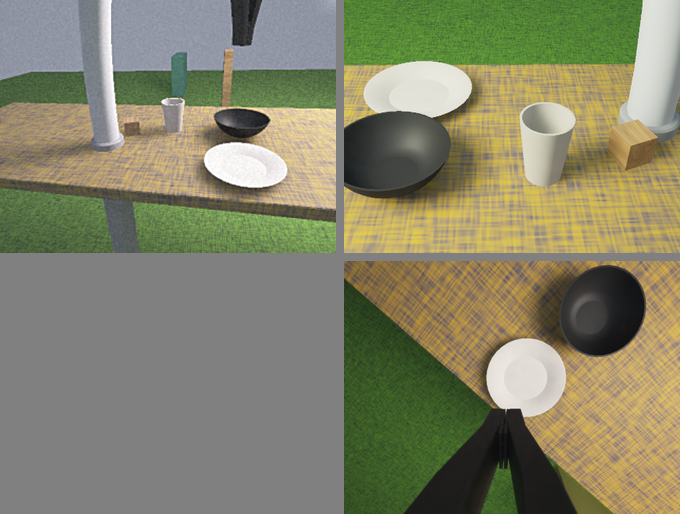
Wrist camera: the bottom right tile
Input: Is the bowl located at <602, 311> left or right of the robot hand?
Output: Right.
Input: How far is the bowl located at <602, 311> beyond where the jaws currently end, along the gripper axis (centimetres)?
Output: 25.9 cm.
